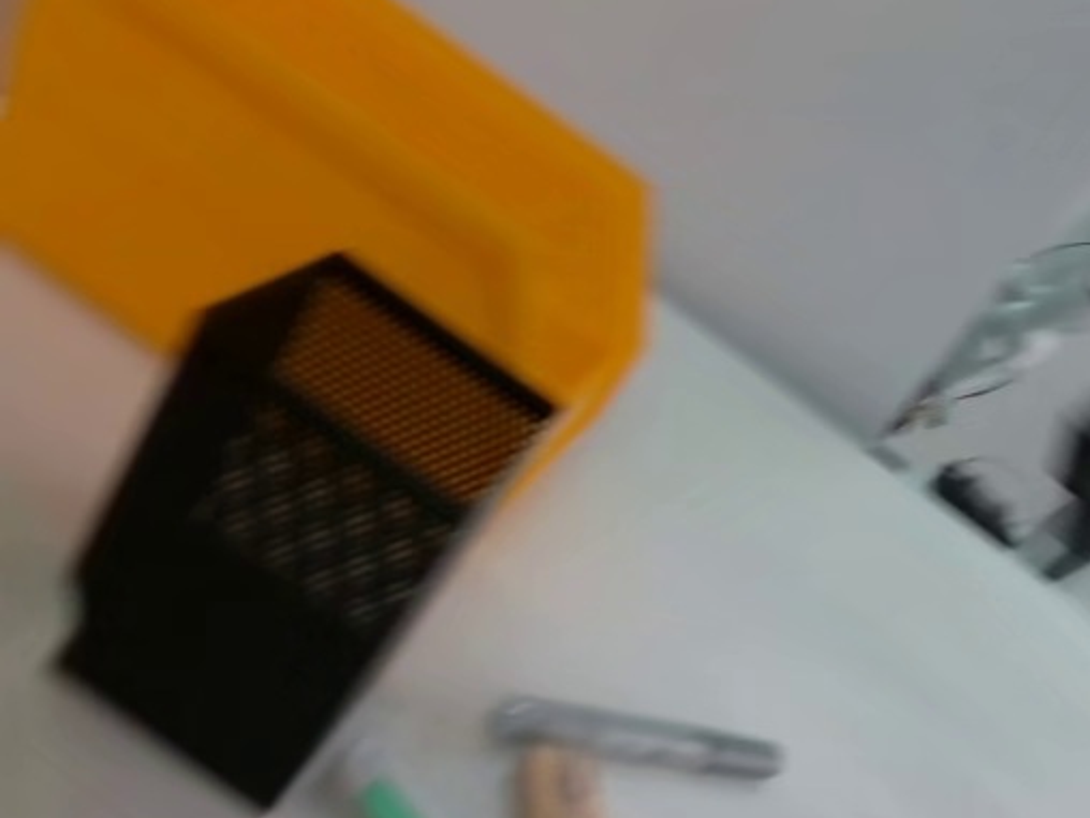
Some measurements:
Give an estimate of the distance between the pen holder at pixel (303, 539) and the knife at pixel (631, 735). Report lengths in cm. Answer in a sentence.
The distance of the pen holder at pixel (303, 539) from the knife at pixel (631, 735) is about 16.0 cm.
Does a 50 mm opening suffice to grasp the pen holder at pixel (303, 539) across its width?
No.
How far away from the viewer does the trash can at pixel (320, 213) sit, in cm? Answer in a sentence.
Relative to the camera, the trash can at pixel (320, 213) sits at a depth of 40.7 cm.
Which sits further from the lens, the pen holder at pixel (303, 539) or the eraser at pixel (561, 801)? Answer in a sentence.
Of the eraser at pixel (561, 801) and the pen holder at pixel (303, 539), the more distant from the viewpoint is the eraser.
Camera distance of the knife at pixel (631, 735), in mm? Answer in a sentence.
Seen from the camera, the knife at pixel (631, 735) lies at a depth of 416 mm.
